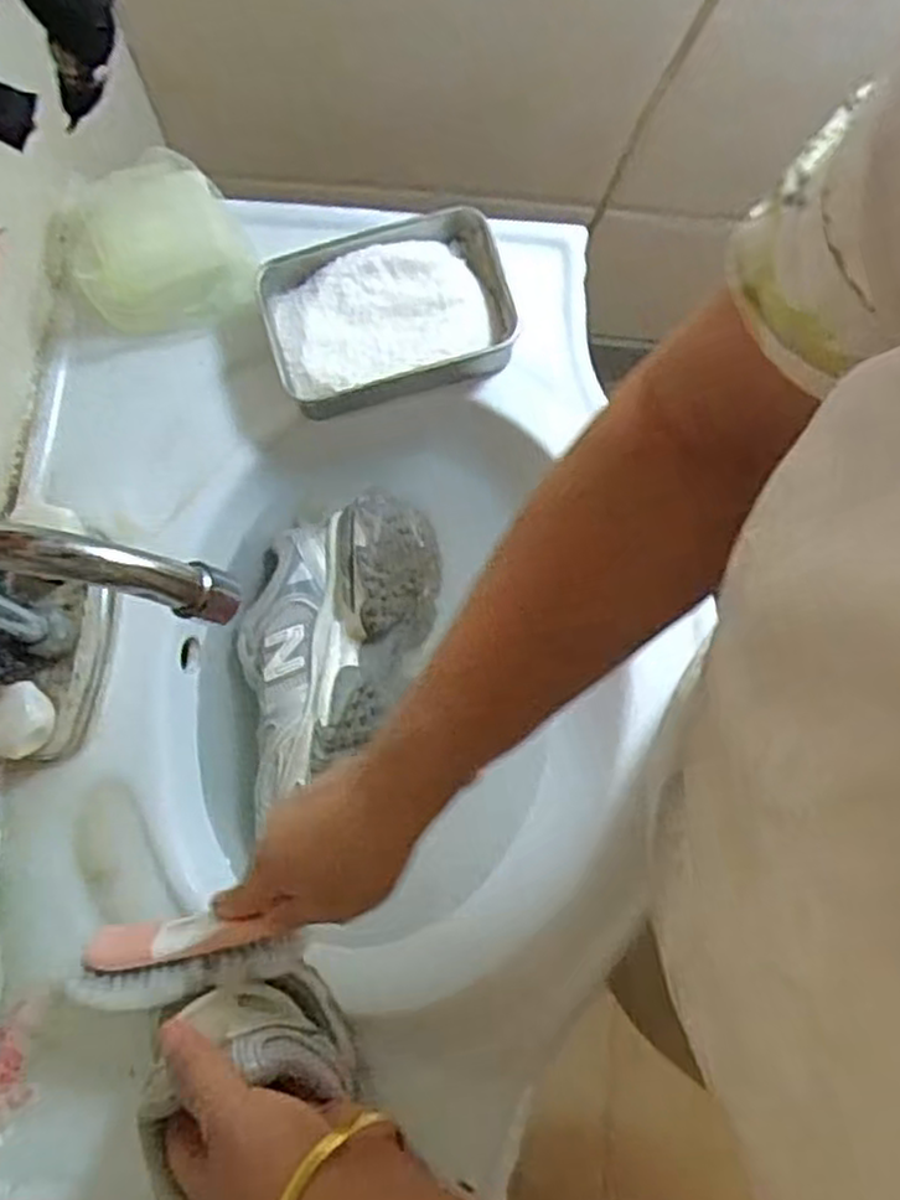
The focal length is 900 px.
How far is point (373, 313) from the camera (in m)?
0.55
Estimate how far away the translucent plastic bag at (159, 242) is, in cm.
57.5
